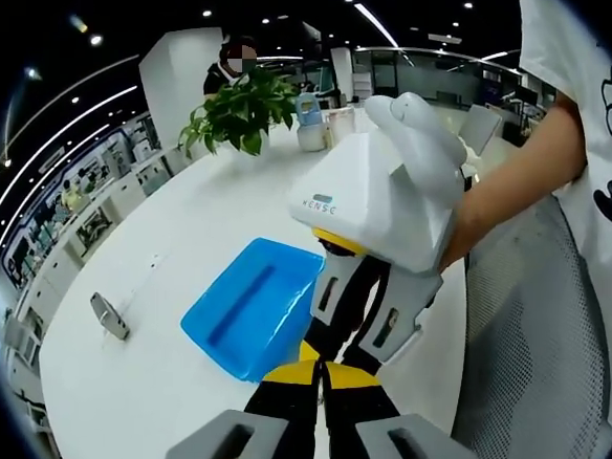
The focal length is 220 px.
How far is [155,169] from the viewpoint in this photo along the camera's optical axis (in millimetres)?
3046

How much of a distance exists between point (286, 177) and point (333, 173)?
0.516 meters

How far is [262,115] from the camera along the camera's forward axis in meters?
0.570

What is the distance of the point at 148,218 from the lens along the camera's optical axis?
0.634 m

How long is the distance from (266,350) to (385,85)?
5.605m

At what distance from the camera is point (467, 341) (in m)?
0.184

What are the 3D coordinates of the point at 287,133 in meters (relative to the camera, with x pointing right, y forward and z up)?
(-0.094, 0.998, 0.468)

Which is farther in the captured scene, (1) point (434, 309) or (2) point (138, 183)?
(2) point (138, 183)

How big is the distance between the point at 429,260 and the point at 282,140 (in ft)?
3.021

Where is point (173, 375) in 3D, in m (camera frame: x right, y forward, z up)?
(-0.190, 0.213, -0.194)

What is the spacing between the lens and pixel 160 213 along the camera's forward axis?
24.76 inches

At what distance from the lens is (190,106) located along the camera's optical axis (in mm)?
2168

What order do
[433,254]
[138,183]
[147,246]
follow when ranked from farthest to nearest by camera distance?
[138,183] → [147,246] → [433,254]

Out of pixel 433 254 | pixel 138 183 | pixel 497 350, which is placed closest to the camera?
pixel 433 254

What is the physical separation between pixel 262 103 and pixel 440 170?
24.05 inches

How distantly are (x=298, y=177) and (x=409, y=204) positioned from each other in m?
0.514

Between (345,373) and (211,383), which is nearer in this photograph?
(345,373)

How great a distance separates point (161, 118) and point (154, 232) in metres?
2.890

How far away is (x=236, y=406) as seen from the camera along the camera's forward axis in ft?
0.587

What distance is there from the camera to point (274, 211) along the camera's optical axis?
462 mm

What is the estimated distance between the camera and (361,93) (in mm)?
4404

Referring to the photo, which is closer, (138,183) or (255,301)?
(255,301)

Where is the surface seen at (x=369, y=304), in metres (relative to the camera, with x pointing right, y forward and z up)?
(0.078, 0.251, -0.092)
